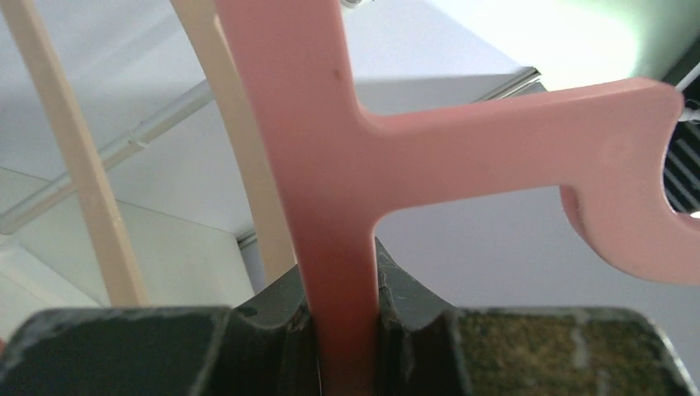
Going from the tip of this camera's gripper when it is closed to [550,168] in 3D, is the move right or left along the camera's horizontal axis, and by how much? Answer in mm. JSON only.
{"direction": "right", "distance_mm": 44}

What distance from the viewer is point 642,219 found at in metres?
0.084

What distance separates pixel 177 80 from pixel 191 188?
0.291 metres

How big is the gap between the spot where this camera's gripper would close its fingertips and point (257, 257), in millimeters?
943

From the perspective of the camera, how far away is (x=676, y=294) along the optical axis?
714mm

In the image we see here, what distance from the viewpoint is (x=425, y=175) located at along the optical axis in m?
0.072

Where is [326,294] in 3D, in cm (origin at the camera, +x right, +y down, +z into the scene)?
(-0.6, 2.2, 8.3)

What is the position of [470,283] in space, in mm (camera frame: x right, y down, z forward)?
(283, 201, 847)

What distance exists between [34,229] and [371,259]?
2.045ft

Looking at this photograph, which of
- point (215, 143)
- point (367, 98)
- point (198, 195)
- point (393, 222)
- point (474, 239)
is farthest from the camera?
point (393, 222)

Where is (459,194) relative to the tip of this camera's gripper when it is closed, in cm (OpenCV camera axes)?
(2.4, -1.9, -7.4)

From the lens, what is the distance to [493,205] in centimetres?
88.0

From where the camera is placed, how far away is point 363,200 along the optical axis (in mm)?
74

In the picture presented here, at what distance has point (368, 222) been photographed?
7.6cm

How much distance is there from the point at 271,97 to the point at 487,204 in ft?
2.944

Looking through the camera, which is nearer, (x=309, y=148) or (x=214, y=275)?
(x=309, y=148)

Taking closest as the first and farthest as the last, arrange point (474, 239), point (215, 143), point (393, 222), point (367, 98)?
point (215, 143)
point (367, 98)
point (474, 239)
point (393, 222)

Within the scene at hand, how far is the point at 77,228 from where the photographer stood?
56.4cm

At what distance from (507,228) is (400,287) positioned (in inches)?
33.41

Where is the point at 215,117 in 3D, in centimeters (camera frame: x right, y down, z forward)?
(-23.2, -13.9, 60.0)

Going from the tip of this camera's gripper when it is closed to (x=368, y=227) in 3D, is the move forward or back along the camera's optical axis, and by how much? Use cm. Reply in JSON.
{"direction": "back", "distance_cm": 7.3}

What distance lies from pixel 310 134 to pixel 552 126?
1.89 inches

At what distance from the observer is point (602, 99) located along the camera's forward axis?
0.226ft

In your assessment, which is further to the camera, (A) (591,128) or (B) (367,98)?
(B) (367,98)

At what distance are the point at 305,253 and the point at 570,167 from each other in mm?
60

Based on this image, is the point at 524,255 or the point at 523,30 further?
the point at 524,255

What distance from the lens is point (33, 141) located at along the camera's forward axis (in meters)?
0.494
